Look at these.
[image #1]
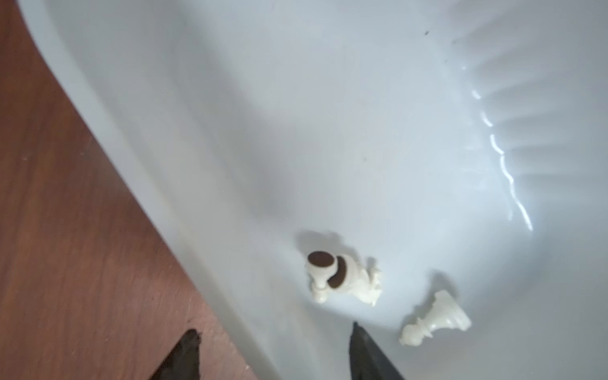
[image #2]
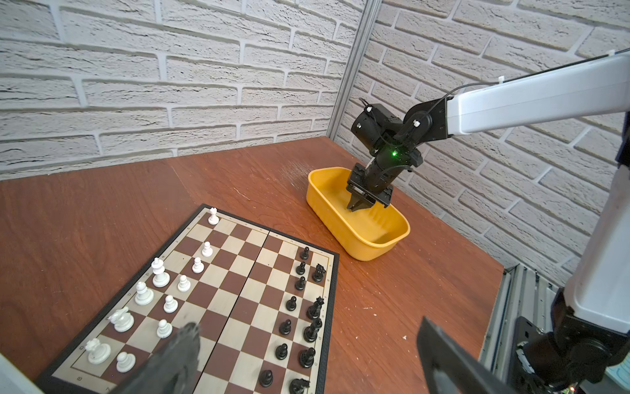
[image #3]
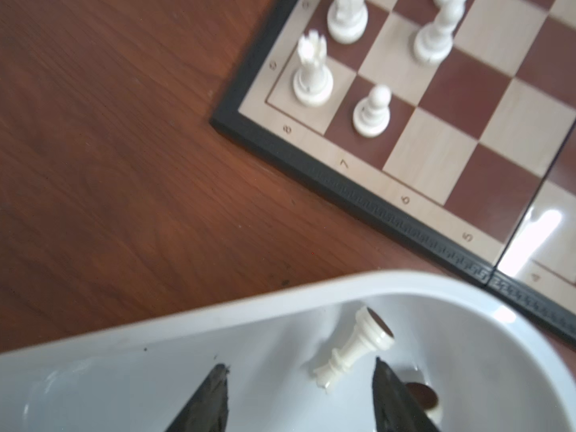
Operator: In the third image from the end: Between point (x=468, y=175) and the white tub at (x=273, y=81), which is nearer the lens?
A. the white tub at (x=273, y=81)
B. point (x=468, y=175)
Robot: A
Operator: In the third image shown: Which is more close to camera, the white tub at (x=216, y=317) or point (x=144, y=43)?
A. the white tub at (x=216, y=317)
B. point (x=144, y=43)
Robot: A
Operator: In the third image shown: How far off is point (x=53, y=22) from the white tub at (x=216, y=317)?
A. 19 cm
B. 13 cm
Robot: A
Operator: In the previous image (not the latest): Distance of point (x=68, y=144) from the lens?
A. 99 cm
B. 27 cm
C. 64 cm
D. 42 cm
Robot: D
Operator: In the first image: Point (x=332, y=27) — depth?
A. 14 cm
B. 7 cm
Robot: A
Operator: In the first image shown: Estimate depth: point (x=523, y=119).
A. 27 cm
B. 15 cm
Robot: B
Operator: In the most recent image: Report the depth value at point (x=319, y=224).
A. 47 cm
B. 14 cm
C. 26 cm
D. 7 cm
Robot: B
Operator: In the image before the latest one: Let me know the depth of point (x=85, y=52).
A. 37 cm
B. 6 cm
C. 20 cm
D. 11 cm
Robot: A
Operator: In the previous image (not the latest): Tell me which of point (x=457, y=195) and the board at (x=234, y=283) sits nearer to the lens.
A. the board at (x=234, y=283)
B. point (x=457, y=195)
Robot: A
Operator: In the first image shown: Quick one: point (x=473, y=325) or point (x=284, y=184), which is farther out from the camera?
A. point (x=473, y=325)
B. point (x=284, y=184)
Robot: A
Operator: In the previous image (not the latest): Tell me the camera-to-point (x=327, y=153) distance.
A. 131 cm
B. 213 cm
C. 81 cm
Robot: C
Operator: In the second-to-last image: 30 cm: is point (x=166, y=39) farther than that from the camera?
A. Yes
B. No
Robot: A
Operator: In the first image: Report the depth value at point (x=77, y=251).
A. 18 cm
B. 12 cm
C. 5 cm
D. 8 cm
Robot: B
